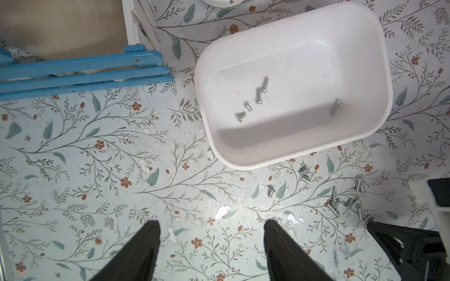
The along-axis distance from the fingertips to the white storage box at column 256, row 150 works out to 17 cm.
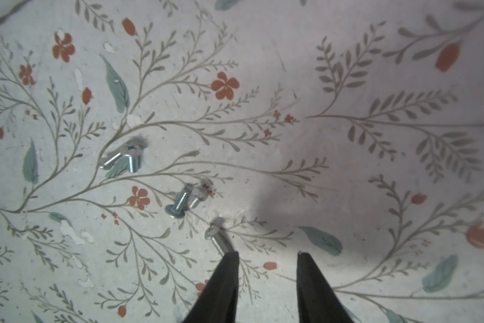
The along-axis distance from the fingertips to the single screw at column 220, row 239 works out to 2 cm.
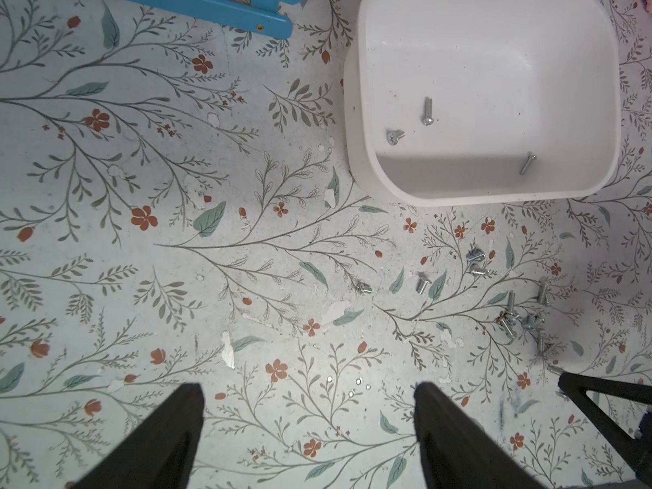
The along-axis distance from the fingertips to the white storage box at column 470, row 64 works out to 26 cm.
